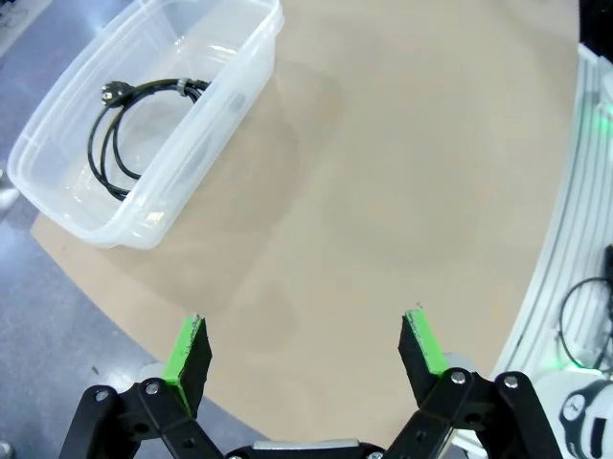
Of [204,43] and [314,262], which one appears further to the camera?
[204,43]

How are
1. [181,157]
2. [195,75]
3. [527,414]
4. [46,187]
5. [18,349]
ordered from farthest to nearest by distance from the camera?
1. [18,349]
2. [195,75]
3. [46,187]
4. [181,157]
5. [527,414]

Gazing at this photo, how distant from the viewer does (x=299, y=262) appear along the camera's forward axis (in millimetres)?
362

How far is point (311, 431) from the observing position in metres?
0.313

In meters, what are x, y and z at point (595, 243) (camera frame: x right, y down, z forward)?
(0.561, 0.016, 0.506)

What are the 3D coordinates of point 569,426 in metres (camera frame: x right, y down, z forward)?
(0.347, 0.251, 0.309)

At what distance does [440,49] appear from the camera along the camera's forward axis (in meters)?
0.445

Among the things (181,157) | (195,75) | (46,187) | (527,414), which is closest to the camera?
(527,414)

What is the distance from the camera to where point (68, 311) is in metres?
1.241

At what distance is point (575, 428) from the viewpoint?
11.68 inches

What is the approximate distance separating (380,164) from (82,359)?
143.0cm

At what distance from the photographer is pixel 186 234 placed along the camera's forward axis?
0.373 m

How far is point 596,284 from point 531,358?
208 mm

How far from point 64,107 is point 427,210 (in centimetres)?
44.9

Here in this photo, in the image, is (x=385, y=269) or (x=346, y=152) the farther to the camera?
(x=346, y=152)

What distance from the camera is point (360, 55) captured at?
1.441ft

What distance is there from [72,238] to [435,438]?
1.487 ft

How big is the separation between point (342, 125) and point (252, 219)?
0.517 ft

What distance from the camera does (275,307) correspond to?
35.0cm

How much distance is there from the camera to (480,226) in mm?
369

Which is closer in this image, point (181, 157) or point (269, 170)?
point (181, 157)

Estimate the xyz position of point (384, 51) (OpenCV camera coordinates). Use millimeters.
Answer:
(113, -264, 442)

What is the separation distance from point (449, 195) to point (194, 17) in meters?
0.413
